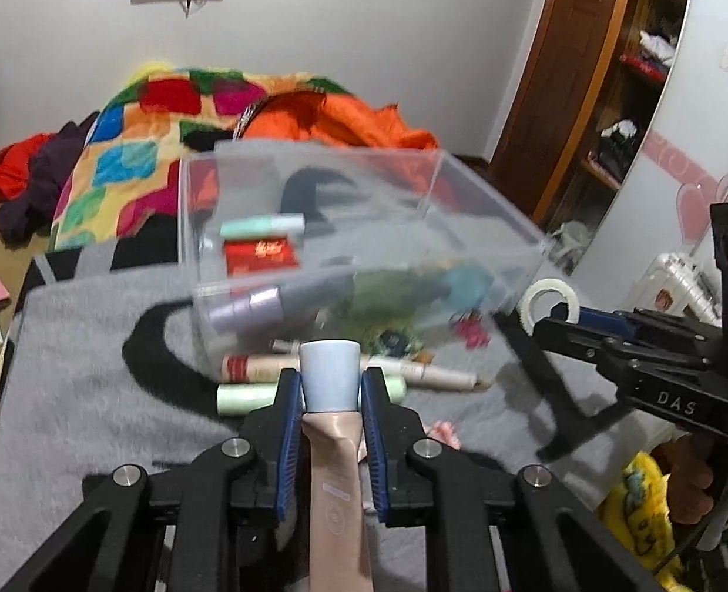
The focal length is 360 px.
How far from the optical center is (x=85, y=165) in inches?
19.99

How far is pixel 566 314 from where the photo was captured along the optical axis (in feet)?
0.680

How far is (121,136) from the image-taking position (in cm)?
56.2

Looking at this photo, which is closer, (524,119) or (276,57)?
(276,57)

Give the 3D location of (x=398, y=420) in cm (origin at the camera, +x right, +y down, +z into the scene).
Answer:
(1.0, 3.3, 9.3)

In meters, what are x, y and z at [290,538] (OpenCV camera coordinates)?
(-0.032, 0.115, 0.140)

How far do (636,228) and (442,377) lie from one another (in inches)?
51.26

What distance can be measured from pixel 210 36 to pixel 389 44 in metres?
0.933

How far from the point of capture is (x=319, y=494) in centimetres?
10.4

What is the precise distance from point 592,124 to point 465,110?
1144mm

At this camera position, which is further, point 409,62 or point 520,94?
point 520,94

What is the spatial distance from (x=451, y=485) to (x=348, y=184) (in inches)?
11.96

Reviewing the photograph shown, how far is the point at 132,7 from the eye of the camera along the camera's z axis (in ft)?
3.003

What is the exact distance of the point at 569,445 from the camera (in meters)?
0.207

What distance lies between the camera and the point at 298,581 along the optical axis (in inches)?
4.86

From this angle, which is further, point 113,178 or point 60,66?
point 60,66

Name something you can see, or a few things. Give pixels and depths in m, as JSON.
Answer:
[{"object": "wooden door", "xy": [562, 55], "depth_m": 1.596}, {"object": "patchwork quilt", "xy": [145, 156], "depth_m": 0.553}]

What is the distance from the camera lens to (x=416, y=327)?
0.865 feet
